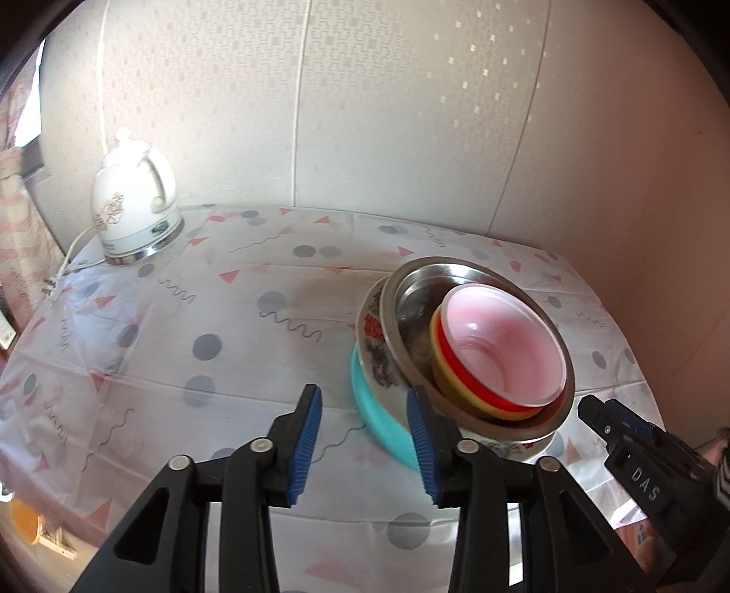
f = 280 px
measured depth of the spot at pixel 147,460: 149 mm
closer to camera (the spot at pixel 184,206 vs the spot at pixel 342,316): The spot at pixel 342,316
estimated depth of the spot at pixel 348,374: 239 mm
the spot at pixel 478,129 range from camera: 372 mm
